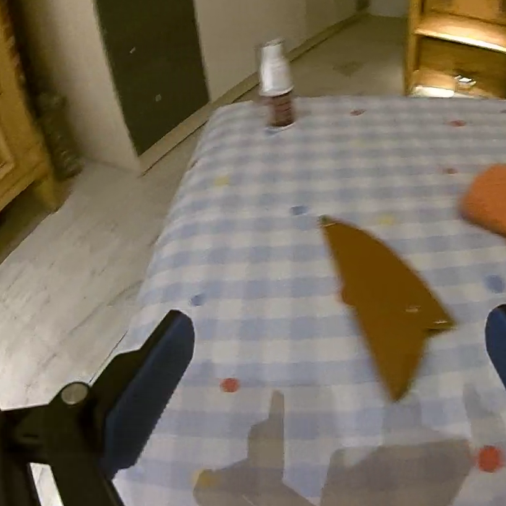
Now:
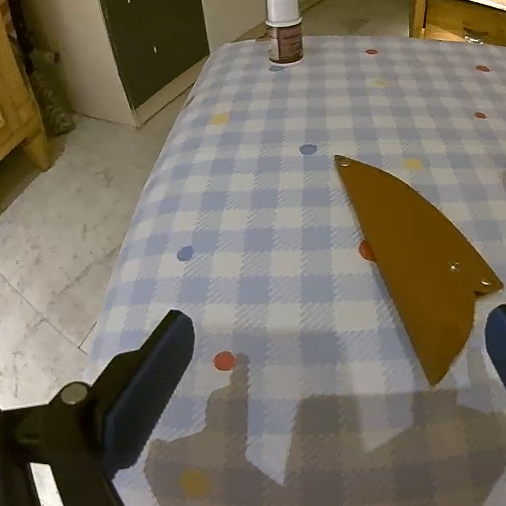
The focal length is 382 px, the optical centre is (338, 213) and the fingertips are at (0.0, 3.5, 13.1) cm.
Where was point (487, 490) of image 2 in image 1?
[453, 491]
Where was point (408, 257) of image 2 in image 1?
[377, 301]
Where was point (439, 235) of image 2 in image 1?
[404, 282]
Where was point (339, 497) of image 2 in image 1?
[320, 496]
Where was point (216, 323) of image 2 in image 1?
[222, 356]
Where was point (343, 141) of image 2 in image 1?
[328, 202]
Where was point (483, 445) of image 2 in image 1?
[443, 450]
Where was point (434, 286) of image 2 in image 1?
[398, 325]
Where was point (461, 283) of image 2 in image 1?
[420, 322]
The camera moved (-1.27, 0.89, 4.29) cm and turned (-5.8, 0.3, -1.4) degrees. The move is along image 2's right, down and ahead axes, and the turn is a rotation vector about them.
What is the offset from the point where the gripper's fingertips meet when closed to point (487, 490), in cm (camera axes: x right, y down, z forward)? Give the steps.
In image 1: (453, 491)
Lens distortion: too large to triangulate
Depth by eye ≈ 11.1 cm
Right of the camera ≈ 5.8 cm
Down from the camera ≈ 10.7 cm
From the fingertips = (right, down, depth) − fingertips = (5.8, 10.7, 11.1) − (0.0, 3.5, 13.1) = (5.8, 7.2, -2.0) cm
Between the fingers? no
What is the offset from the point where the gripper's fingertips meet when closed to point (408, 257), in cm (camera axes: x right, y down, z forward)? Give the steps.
In image 1: (377, 301)
Lens distortion: small
With the camera's turn undone = (377, 301) rotated by (5.8, -0.3, 1.4) degrees = (373, 262)
Disparity in x = 373 − 408 = -35 px
Pixels from centre = 373 − 338 = 35 px
Depth = (focal length × move right − pixels from centre × move ahead) / disparity = (382 × (-1.27) − 35 × 4.29) / (-35) = (-485.14 − 150.15) / (-35) = -635.29 / (-35) = 18.2 cm
Right of the camera = (x − centre x) × depth / focal length = (408 − 338) × 18.2 / 382 = 3.3 cm
Down from the camera = (y − centre y) × depth / focal length = (257 − 213) × 18.2 / 382 = 2.1 cm
From the fingertips = (right, down, depth) − fingertips = (3.3, 2.1, 18.2) − (0.0, 3.5, 13.1) = (3.3, -1.4, 5.1) cm
Between the fingers? no
